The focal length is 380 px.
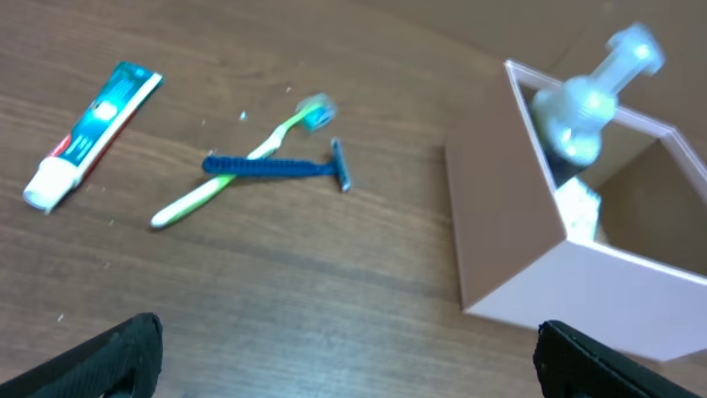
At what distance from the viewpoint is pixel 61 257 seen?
0.204 metres

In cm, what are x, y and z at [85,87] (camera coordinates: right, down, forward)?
(-20.1, -8.3, 28.1)

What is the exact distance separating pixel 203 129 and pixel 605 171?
39.6 centimetres

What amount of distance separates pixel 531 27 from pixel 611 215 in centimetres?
32.4

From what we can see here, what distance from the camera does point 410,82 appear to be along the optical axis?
451mm

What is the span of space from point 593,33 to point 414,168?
43.3 cm

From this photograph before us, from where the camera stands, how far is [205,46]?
362 millimetres

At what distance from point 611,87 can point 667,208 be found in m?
0.158

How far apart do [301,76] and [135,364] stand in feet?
1.118

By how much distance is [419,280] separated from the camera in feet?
0.911

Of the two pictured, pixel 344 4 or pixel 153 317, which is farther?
pixel 344 4

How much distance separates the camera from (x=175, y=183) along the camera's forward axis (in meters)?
0.257

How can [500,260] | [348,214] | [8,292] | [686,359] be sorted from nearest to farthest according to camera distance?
[8,292] < [500,260] < [348,214] < [686,359]

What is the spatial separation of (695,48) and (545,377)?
2.413 feet

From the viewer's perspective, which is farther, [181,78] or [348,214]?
[181,78]

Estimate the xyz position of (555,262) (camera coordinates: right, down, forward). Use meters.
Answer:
(0.116, 0.036, 0.218)

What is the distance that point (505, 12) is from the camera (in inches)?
21.77

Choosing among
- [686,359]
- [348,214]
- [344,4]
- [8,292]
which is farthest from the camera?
[344,4]

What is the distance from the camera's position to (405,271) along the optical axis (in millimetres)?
278

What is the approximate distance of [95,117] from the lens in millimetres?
244

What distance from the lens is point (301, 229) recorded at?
0.270 m

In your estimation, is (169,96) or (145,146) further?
(169,96)

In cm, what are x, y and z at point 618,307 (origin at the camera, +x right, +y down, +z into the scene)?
(17.2, 7.0, 24.4)
